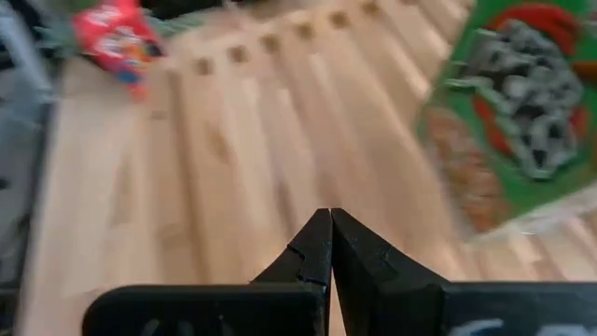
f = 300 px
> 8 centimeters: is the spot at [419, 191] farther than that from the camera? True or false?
true
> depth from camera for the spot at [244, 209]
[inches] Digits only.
6.9
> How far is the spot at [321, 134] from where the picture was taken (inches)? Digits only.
7.4
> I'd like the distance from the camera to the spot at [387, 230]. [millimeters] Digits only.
154
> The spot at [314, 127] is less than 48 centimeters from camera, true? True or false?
true
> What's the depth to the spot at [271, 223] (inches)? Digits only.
6.6
